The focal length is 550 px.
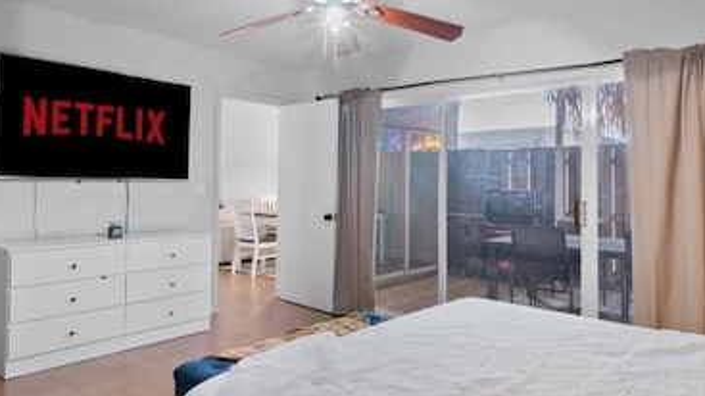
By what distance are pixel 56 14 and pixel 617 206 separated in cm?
416

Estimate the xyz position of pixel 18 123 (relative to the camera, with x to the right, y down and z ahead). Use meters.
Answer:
(-2.24, -0.50, 3.67)

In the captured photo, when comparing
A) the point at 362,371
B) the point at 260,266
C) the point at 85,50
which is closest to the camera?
the point at 362,371

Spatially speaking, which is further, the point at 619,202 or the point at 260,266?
the point at 260,266

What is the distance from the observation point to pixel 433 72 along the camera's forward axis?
456 centimetres

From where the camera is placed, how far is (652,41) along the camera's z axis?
11.4 feet

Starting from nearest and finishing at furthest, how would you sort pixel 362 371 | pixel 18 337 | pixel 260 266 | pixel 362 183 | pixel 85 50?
1. pixel 362 371
2. pixel 18 337
3. pixel 85 50
4. pixel 362 183
5. pixel 260 266

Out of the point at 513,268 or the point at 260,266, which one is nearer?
the point at 513,268

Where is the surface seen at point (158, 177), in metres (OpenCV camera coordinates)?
(-1.57, -0.17, 4.43)

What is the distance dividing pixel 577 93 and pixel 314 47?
221 centimetres

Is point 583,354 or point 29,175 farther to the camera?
point 29,175

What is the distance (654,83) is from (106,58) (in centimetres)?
385

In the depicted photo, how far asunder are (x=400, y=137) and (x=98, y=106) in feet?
8.20

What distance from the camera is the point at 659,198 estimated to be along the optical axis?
335cm

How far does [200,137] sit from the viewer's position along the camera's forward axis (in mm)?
4790

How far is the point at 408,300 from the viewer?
192 inches

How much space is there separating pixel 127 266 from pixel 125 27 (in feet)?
6.06

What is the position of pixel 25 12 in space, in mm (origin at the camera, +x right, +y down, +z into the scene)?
(-2229, -1268, 3725)

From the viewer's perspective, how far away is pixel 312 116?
16.9ft

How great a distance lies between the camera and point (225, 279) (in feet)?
21.5

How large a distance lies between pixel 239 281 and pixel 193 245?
224cm

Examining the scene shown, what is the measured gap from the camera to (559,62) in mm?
3871

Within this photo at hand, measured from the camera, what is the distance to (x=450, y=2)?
11.7 feet
